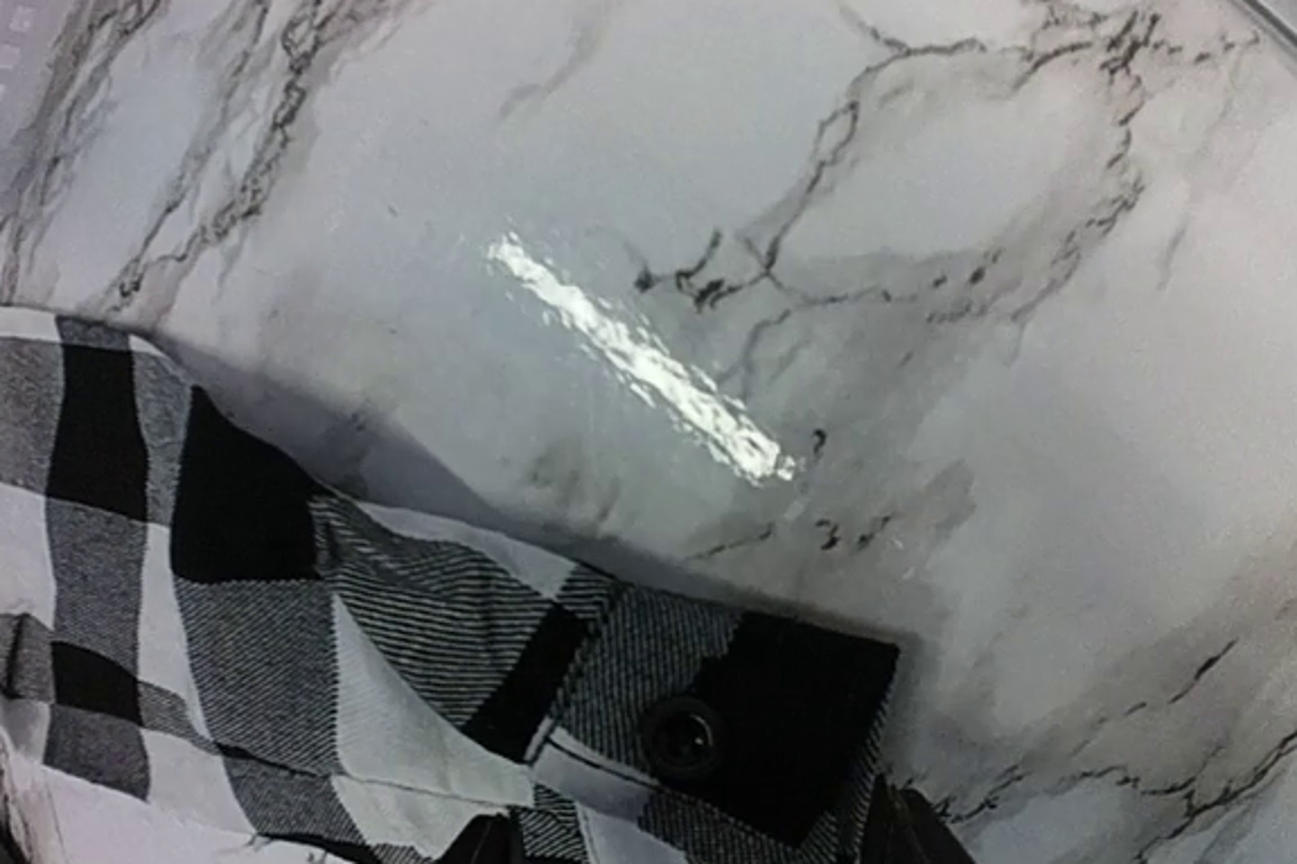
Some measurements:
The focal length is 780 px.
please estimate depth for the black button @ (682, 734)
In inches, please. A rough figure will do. 4 inches
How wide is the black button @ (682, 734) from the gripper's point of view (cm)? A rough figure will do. 1 centimetre
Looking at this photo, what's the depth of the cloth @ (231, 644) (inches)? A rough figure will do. 5 inches
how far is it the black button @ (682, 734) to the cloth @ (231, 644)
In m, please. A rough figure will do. 0.09 metres
